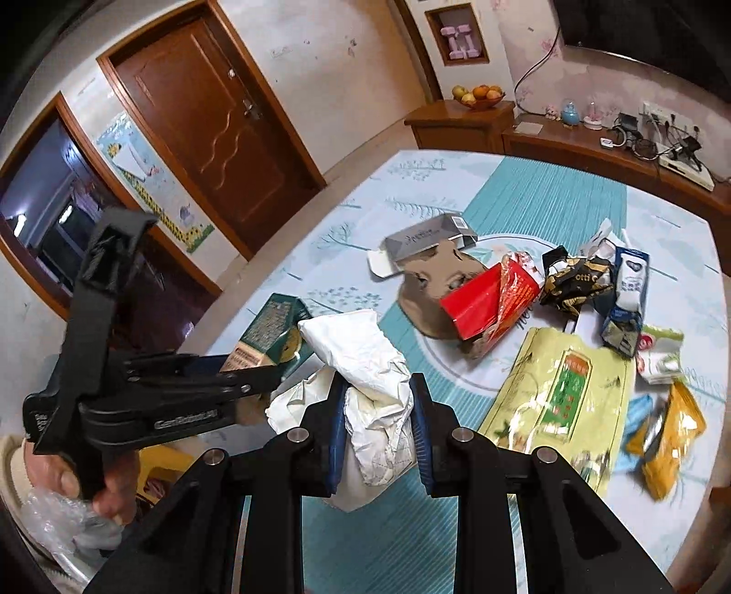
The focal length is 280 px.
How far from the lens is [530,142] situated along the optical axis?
3.578 ft

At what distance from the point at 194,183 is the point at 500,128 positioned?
2029mm

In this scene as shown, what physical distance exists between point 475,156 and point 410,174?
0.411 ft

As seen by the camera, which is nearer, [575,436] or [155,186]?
[575,436]

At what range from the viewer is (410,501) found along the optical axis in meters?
0.20

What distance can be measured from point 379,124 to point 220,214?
1.87m

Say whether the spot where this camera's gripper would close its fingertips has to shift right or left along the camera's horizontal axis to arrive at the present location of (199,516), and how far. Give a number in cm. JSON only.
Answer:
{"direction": "left", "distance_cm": 4.2}

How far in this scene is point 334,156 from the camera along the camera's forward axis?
2399 millimetres

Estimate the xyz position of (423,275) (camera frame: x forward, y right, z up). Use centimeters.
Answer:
(27.3, 4.5, 3.3)

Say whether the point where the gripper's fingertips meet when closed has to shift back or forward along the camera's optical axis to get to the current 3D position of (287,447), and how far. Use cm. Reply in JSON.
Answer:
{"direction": "back", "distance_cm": 6.0}

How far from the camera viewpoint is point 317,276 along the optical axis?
15.80 inches

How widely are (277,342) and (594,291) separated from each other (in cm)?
24.9

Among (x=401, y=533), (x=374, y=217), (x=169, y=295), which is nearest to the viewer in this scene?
(x=401, y=533)

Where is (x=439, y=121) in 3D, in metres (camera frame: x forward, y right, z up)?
(1.241, 0.328, 1.004)

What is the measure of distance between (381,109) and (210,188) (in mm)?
1918

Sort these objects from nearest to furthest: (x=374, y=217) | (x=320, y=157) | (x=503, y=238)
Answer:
1. (x=503, y=238)
2. (x=374, y=217)
3. (x=320, y=157)

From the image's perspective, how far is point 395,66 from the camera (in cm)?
224.2

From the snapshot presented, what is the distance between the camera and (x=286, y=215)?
7.613 ft

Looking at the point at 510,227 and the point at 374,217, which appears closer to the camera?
the point at 510,227

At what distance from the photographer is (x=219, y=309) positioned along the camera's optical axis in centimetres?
190.2

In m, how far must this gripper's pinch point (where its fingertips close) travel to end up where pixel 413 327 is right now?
0.17

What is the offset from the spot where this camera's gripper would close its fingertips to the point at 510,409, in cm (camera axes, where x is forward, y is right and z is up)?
(6.9, 10.5, -4.4)

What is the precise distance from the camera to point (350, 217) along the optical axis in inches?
17.90

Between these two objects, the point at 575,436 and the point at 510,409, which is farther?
the point at 510,409

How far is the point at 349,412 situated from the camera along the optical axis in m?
0.11

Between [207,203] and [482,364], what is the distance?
214.7 centimetres

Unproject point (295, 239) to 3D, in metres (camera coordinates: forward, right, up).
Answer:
(1.954, -0.603, 0.511)
